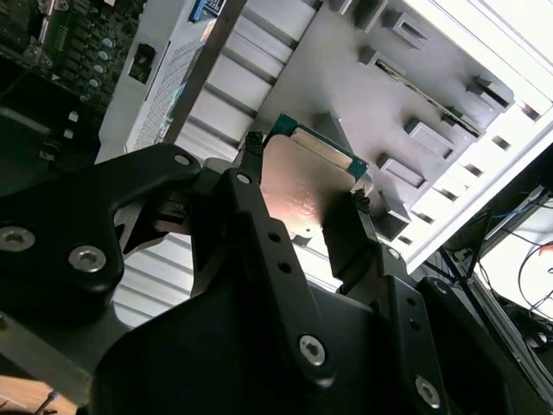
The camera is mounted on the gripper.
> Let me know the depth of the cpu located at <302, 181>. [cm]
Approximately 14.7cm
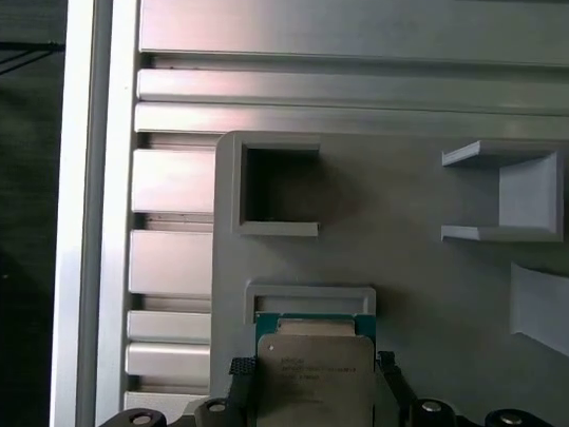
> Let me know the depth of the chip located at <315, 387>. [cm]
Approximately 15.1cm
